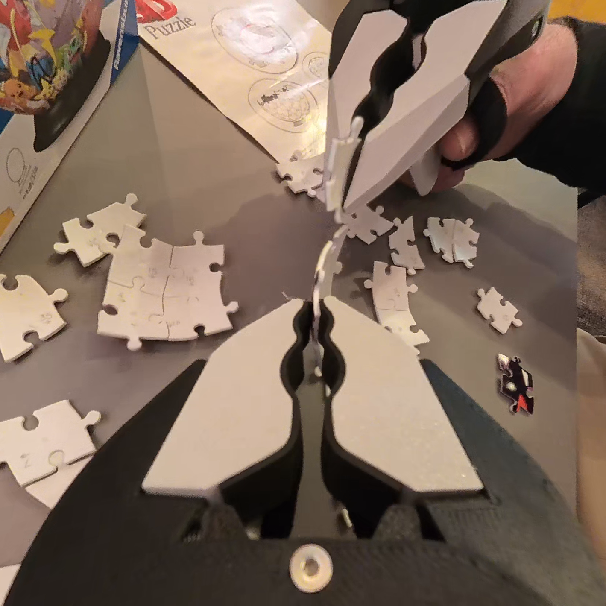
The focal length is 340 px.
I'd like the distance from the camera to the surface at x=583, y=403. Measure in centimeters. 26.7
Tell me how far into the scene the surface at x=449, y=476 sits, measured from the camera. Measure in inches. 2.4
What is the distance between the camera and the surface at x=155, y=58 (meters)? 0.239
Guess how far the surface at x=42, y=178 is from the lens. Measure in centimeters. 17.6
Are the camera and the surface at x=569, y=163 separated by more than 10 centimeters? Yes.
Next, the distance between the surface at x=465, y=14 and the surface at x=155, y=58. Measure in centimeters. 18.9
